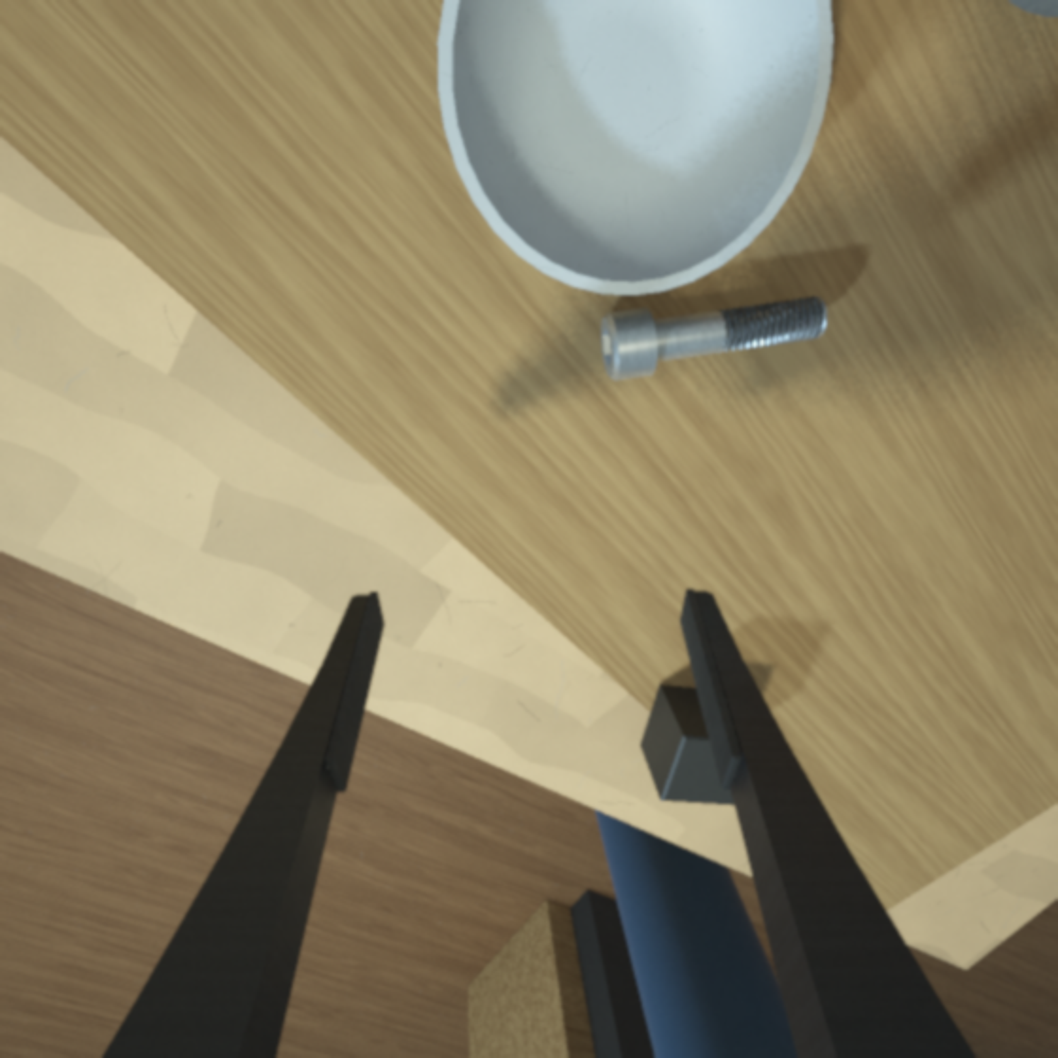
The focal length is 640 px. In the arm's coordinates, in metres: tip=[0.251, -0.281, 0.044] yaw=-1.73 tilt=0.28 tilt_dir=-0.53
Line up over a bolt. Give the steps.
Bolt: at (703, 333)
Spot straight below the gripper: (507, 490)
Offset right in the picture ~ 0.054 m
Offset up in the picture ~ 0.049 m
Picture right, in the arm's axes = (cos(yaw), sin(yaw)) = (cos(-1.73), sin(-1.73)) = (-0.159, -0.987)
Picture up, in the arm's axes = (-sin(yaw), cos(yaw)) = (0.987, -0.159)
Move = offset right * picture right + offset up * picture up = 0.054 * (-0.159, -0.987) + 0.049 * (0.987, -0.159) = (0.040, -0.061) m
New position = tip + move = (0.251, -0.281) + (0.040, -0.061) = (0.291, -0.342) m
Distance to move = sqrt(0.040**2 + (-0.061)**2) = 0.073 m
Lined up before the move (within 0.02 m)? 0.073 >= 0.02, so no
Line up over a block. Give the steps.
Block: at (681, 749)
Spot straight below the gripper: (507, 490)
Offset right in the picture ~ 0.054 m
Offset up in the picture ~ -0.084 m
Picture right, in the arm's axes = (cos(yaw), sin(yaw)) = (cos(-1.73), sin(-1.73)) = (-0.159, -0.987)
Picture up, in the arm's axes = (-sin(yaw), cos(yaw)) = (0.987, -0.159)
Move = offset right * picture right + offset up * picture up = 0.054 * (-0.159, -0.987) + (-0.084) * (0.987, -0.159) = (-0.091, -0.040) m
New position = tip + move = (0.251, -0.281) + (-0.091, -0.040) = (0.160, -0.321) m
Distance to move = sqrt((-0.091)**2 + (-0.040)**2) = 0.099 m
Lined up before the move (within 0.02 m)? 0.099 >= 0.02, so no
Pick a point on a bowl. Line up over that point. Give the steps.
Bowl: at (631, 127)
Spot straight below the gripper: (507, 490)
Offset right in the picture ~ 0.035 m
Offset up in the picture ~ 0.099 m
Picture right, in the arm's axes = (cos(yaw), sin(yaw)) = (cos(-1.73), sin(-1.73)) = (-0.159, -0.987)
Picture up, in the arm's axes = (-sin(yaw), cos(yaw)) = (0.987, -0.159)
Move = offset right * picture right + offset up * picture up = 0.035 * (-0.159, -0.987) + 0.099 * (0.987, -0.159) = (0.092, -0.050) m
New position = tip + move = (0.251, -0.281) + (0.092, -0.050) = (0.343, -0.331) m
Distance to move = sqrt(0.092**2 + (-0.050)**2) = 0.105 m
Lined up before the move (within 0.02 m)? 0.105 >= 0.02, so no
